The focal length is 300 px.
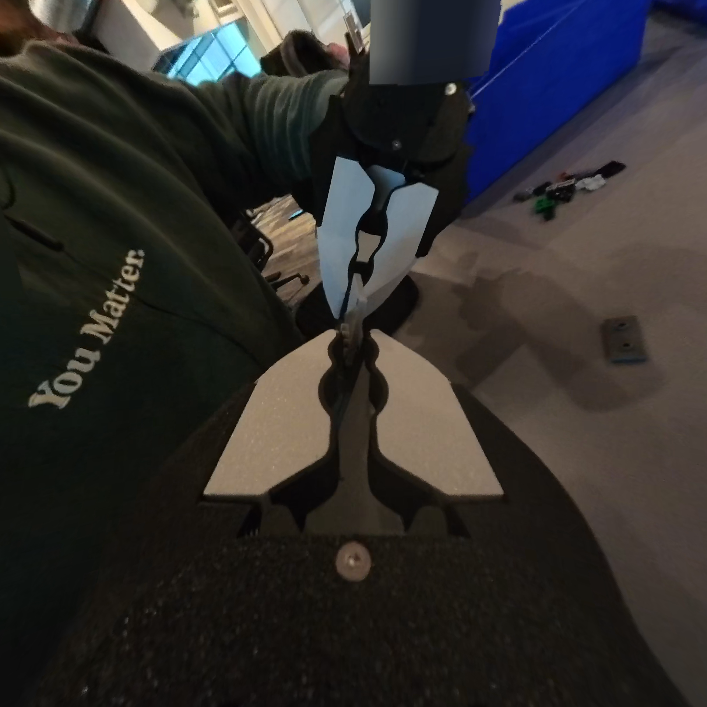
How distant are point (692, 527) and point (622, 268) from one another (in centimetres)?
16.9

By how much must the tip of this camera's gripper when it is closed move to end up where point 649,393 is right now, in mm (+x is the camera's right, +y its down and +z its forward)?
(163, 31, 20)

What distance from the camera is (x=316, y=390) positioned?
9.2cm

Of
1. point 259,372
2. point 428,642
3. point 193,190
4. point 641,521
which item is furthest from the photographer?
point 193,190

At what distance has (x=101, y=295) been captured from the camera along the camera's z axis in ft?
0.642

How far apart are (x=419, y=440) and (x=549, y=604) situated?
37mm

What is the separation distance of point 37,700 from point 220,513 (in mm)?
29

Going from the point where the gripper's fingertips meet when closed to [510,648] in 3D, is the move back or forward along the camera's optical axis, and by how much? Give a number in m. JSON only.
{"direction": "back", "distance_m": 0.103}

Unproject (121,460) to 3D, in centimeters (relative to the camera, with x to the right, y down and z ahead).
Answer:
(-13.9, 6.4, 17.8)

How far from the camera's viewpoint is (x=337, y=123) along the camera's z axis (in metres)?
0.171

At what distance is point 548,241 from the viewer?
26.8 cm

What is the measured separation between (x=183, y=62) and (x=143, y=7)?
0.722m

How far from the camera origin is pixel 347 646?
41 millimetres

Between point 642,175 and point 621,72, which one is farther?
point 621,72

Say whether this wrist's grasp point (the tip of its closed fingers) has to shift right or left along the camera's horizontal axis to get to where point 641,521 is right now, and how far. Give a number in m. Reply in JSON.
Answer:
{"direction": "right", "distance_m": 0.133}

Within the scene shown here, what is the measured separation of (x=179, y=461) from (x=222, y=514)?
0.76 inches

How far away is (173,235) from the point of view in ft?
0.827

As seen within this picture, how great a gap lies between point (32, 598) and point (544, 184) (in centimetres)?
48.9

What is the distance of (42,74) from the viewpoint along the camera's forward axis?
0.236m

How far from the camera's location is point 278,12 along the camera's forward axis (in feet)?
15.001

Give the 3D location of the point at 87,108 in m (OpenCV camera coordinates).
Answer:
(-0.222, -0.205, 0.248)

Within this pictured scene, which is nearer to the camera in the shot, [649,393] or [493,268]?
[649,393]

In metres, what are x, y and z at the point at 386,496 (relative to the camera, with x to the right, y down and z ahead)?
(0.008, 0.035, 0.073)

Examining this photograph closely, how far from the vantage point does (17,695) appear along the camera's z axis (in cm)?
14.6

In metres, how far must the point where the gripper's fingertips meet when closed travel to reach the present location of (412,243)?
0.076

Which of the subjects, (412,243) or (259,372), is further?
(259,372)

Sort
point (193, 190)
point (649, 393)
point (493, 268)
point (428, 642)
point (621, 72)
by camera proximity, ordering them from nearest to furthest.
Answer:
point (428, 642), point (649, 393), point (493, 268), point (193, 190), point (621, 72)
